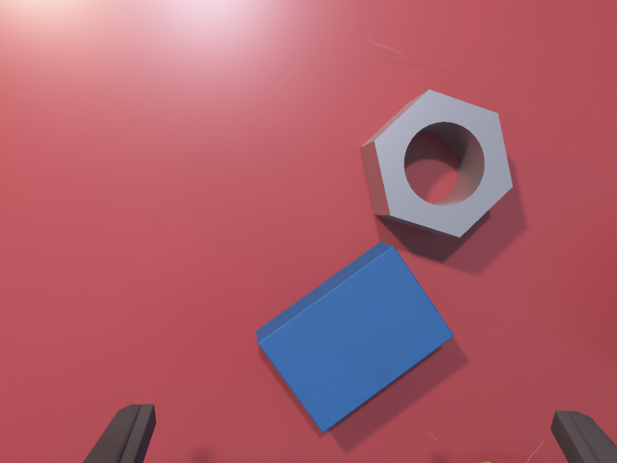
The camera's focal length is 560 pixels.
In the camera picture, the vertical way to aim at the nut seen at (470, 151) is up.
To aim the arm at the spot at pixel (481, 119), jog it 4.4 centimeters to the right and 3.0 centimeters up.
Of the spot at pixel (595, 254) and the block seen at (353, 335), the one closer to the gripper's fingertips is the block seen at (353, 335).
From the fingertips, the distance to the spot at pixel (477, 330) comes to 10.6 centimeters.
Looking down the gripper's axis, the fingertips are behind the nut seen at (470, 151) by 9.4 centimeters.
In the gripper's forward direction, the gap from the tips to the spot at pixel (481, 119) measures 9.0 centimeters.
